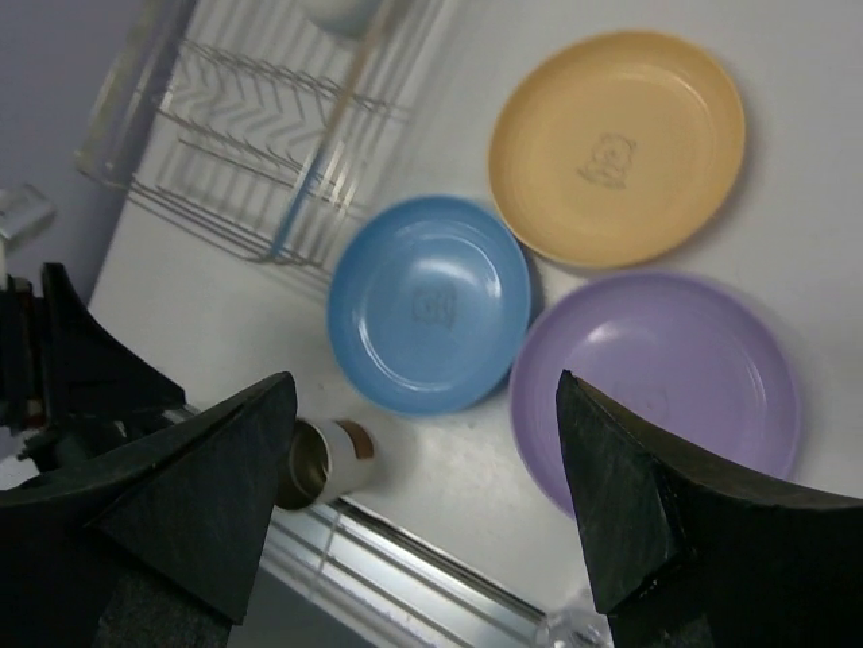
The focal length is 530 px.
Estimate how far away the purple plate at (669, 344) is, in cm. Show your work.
Actual size ~ 19.7 cm
Opposite edges: (511, 409), (786, 361)
Apparent size = sqrt((786 - 511)**2 + (409 - 361)**2) = 279 px
Distance from the camera = focal length * actual size / apparent size = 530 * 19.7 / 279 = 37.4 cm
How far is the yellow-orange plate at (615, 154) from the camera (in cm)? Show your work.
Actual size ~ 20.1 cm
Opposite edges: (490, 149), (743, 149)
Apparent size = 743 - 490 = 253 px
Distance from the camera = focal length * actual size / apparent size = 530 * 20.1 / 253 = 42.1 cm
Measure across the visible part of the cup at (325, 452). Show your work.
Actual size ~ 6.6 cm
Opposite edges: (324, 502), (326, 420)
Apparent size = sqrt((326 - 324)**2 + (502 - 420)**2) = 82 px
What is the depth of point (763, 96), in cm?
40.9
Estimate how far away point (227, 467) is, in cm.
10.4
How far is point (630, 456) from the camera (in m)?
0.090
